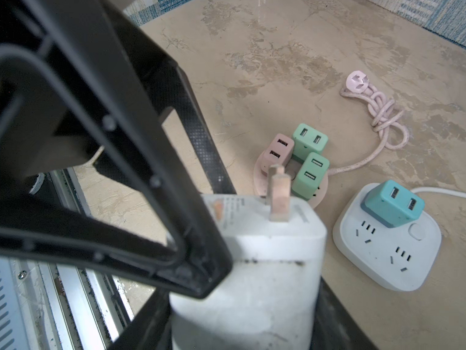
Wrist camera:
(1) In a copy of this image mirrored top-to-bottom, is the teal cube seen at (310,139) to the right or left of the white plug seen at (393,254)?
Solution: Left
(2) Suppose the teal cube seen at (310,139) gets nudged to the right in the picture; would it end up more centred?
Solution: No
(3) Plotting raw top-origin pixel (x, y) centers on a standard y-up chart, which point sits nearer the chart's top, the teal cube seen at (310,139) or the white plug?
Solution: The white plug
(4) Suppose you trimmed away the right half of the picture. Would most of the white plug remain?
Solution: No
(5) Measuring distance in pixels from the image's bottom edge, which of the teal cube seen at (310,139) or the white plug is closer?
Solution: The white plug
